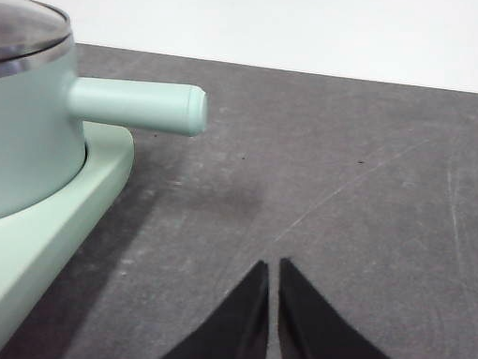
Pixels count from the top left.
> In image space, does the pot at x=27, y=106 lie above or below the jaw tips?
above
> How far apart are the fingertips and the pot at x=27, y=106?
approx. 7.1 inches
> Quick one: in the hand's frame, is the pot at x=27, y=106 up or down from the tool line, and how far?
0.9 inches up
